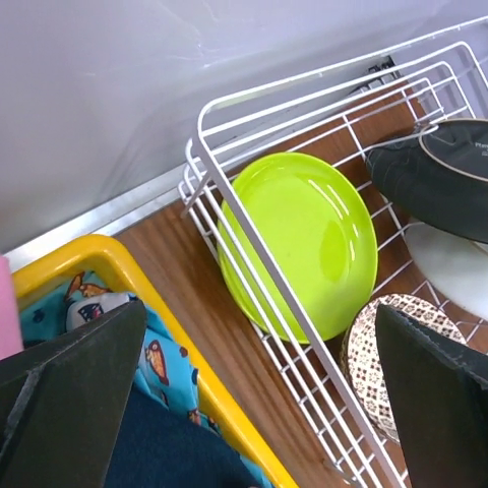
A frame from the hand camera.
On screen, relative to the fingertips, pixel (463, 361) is lower.
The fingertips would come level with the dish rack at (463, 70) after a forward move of 14.9 inches.
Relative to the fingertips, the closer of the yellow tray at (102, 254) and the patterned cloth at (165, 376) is the patterned cloth.
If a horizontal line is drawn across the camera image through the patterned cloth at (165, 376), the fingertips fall above it.
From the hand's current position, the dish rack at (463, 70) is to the right.
